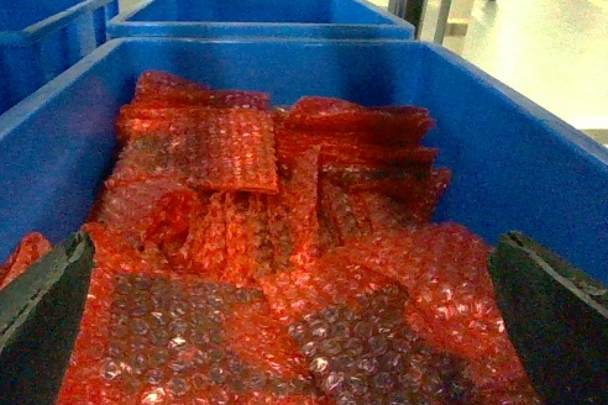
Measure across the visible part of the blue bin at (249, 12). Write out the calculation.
Real size ≈ 35.0 cm
Edges: (130, 12), (389, 13)
Size in pixels = sqrt((389 - 130)^2 + (13 - 12)^2) = 259 px
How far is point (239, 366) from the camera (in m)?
0.22
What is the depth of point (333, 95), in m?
0.56
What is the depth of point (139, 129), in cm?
47.5
